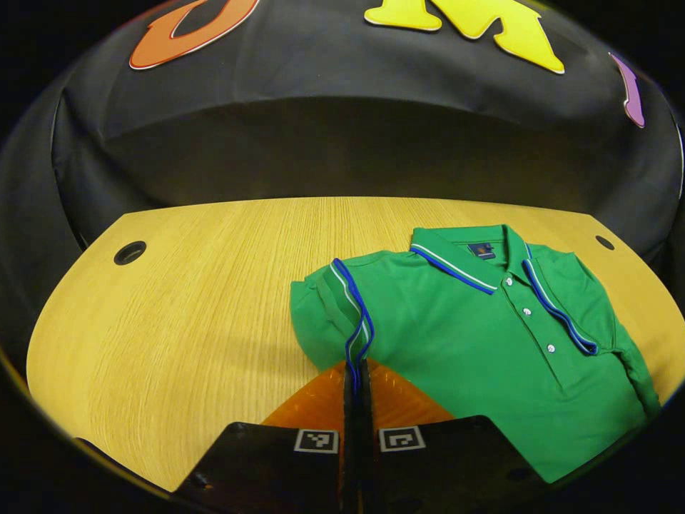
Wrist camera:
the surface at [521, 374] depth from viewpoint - 5 inches
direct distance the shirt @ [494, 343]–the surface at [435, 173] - 10 inches
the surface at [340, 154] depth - 10 inches
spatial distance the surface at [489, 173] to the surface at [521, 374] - 13 inches
